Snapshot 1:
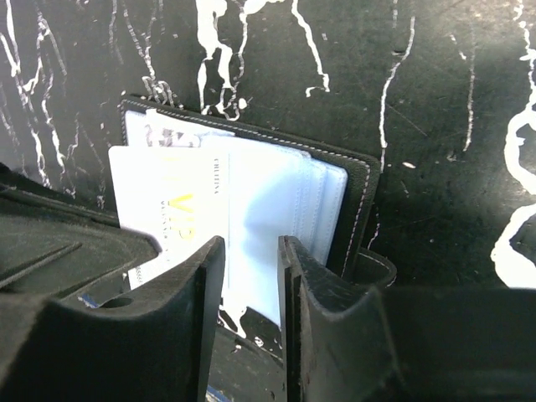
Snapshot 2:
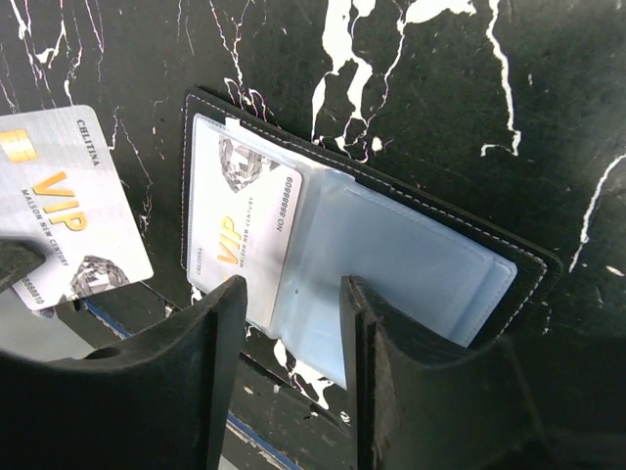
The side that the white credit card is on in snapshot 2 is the left.
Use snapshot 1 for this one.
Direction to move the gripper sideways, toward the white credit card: left.
